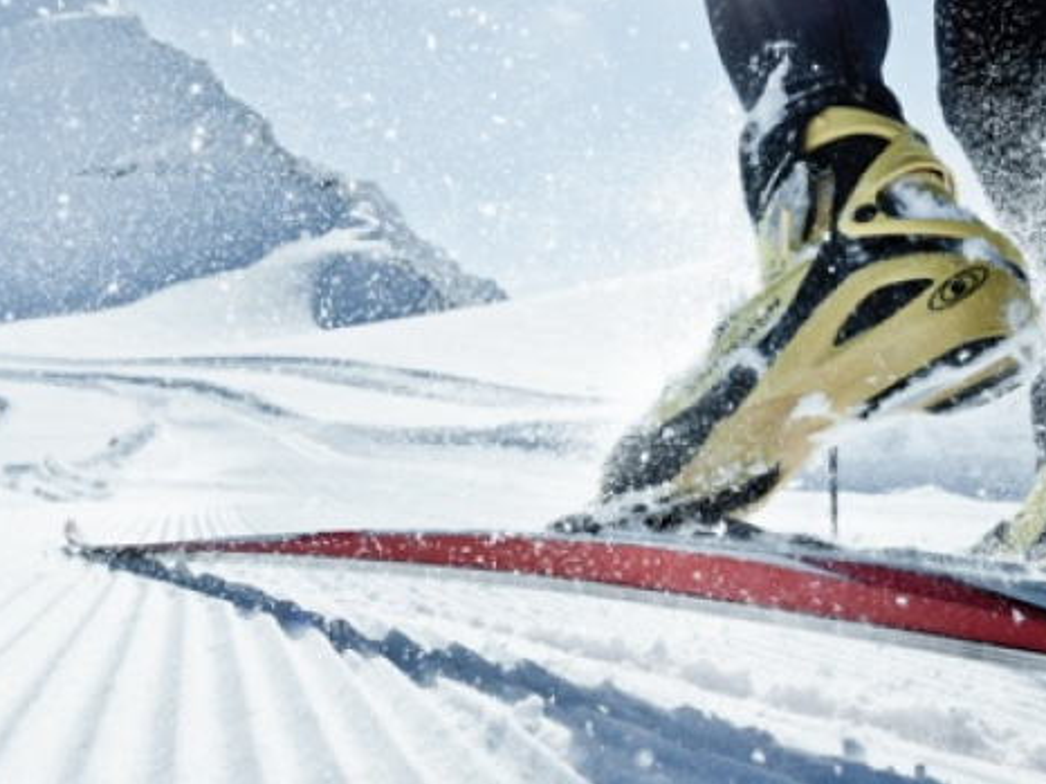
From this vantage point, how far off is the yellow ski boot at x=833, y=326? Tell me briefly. Estimated at 23.4 inches.
